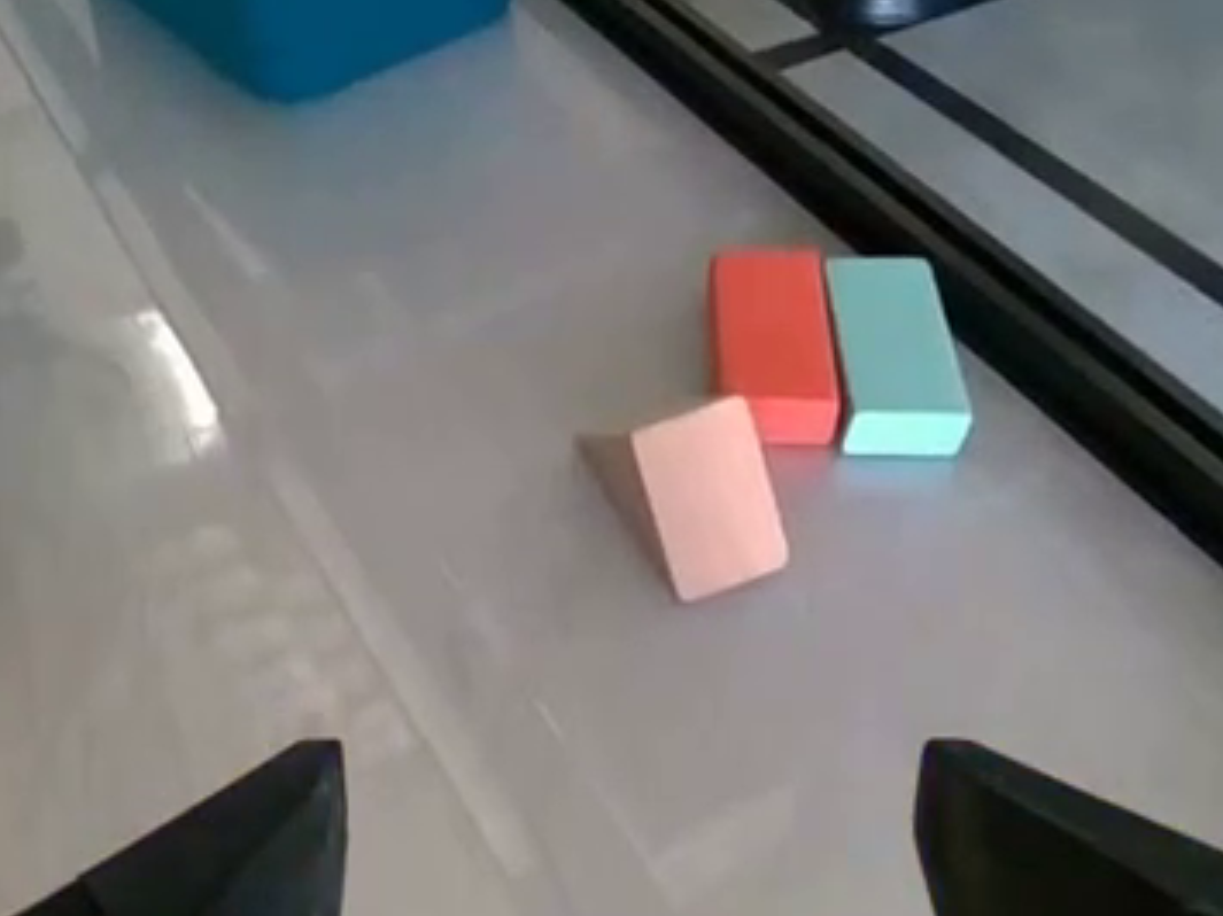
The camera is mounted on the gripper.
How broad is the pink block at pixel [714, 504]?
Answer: 1.4 inches
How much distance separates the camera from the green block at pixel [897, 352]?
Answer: 11.2 inches
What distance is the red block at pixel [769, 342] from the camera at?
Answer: 11.3 inches
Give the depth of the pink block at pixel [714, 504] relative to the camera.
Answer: 10.1 inches
